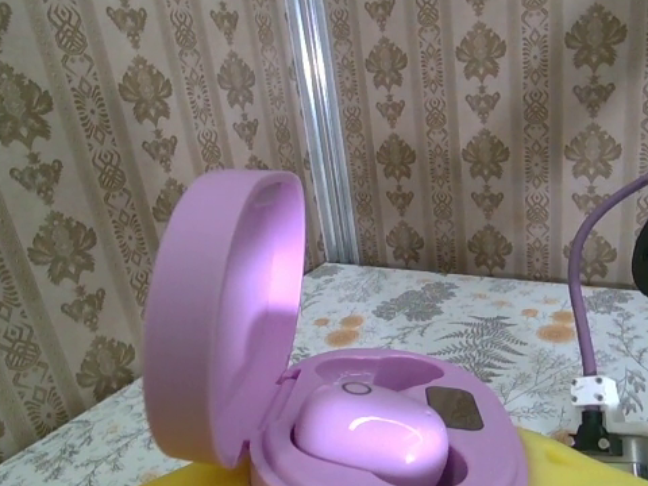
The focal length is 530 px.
How long is it, the lilac earbud in cm? Format: JSON
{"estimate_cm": 2.3}
